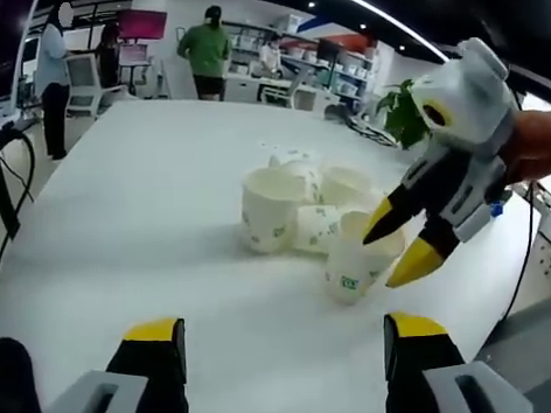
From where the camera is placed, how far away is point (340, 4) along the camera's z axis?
349.7 cm

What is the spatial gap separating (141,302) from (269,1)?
5.513 meters

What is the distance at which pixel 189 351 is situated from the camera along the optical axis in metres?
0.172

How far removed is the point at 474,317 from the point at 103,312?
0.448 m

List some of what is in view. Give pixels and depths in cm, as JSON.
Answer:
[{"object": "white table", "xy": [135, 217], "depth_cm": 30.0}, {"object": "separate upright cup", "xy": [355, 261], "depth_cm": 21.1}, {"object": "plant", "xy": [404, 112], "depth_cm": 75.1}]

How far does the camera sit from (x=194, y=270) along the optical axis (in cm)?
25.1

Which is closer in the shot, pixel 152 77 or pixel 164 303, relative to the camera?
pixel 164 303

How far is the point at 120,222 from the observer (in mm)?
286

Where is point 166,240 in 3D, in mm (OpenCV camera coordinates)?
(-132, 42, 279)

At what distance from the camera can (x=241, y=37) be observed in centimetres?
404.6

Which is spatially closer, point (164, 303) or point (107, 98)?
point (164, 303)

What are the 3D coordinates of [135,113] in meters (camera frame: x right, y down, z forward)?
(-0.508, -0.336, 0.753)

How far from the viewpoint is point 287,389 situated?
0.159m

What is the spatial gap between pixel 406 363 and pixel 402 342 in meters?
0.013

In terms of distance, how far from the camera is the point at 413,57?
14.278ft

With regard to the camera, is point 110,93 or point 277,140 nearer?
point 277,140

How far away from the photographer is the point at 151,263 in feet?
0.802

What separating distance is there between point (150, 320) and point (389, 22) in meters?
5.733
